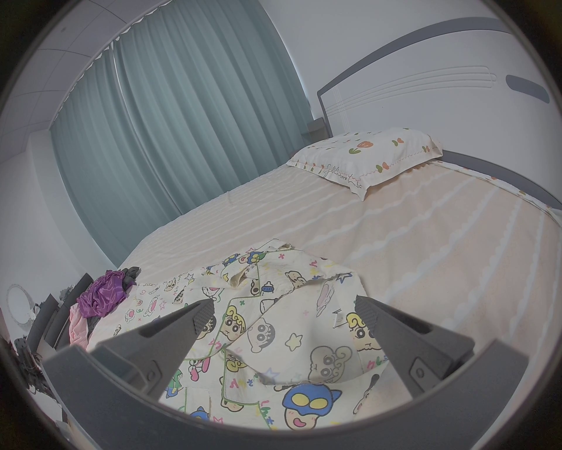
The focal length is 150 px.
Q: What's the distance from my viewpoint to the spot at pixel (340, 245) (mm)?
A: roughly 252mm
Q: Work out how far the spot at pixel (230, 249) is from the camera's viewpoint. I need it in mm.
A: roughly 386mm
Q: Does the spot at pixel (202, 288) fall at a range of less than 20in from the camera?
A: yes
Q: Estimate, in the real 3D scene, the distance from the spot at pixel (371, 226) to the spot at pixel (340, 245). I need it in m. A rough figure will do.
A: roughly 0.07m
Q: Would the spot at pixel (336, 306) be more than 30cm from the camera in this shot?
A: no
